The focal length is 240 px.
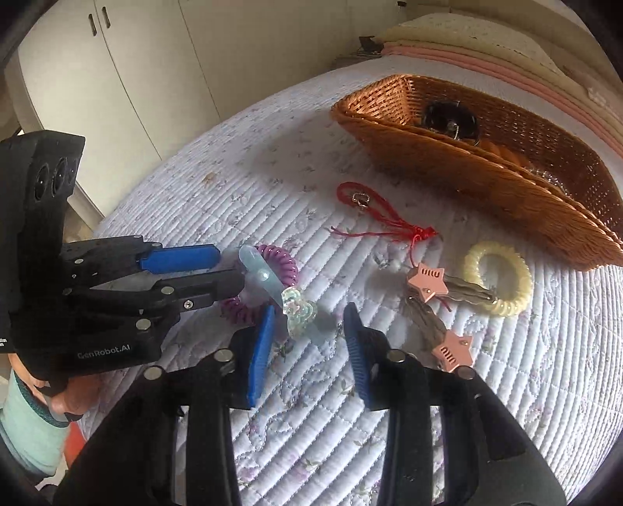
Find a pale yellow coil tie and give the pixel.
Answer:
(498, 276)

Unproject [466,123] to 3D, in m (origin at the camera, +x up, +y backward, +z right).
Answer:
(0.117, -0.159, 0.140)

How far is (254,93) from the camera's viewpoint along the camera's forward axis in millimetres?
1046

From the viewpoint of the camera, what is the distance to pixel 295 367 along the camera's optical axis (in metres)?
0.118

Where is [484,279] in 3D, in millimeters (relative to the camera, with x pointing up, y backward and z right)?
(-16, -124, 111)

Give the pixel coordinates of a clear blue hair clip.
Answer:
(272, 288)

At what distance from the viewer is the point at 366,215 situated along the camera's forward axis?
0.172 meters

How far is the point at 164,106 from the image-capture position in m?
0.741

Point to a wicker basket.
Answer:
(467,175)

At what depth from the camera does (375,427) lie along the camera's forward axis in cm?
9.2

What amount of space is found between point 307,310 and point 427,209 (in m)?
0.118

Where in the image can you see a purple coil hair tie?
[274, 265]

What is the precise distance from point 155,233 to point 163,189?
8.8cm

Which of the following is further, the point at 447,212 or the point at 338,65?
the point at 338,65

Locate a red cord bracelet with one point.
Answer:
[424,233]

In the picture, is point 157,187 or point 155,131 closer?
point 157,187

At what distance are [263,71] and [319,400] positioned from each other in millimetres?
1406

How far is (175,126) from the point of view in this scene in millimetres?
836

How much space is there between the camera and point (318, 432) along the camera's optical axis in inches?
3.73

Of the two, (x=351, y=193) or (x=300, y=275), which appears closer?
(x=300, y=275)

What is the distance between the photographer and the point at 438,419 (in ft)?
0.284

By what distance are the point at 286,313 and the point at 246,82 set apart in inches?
50.56
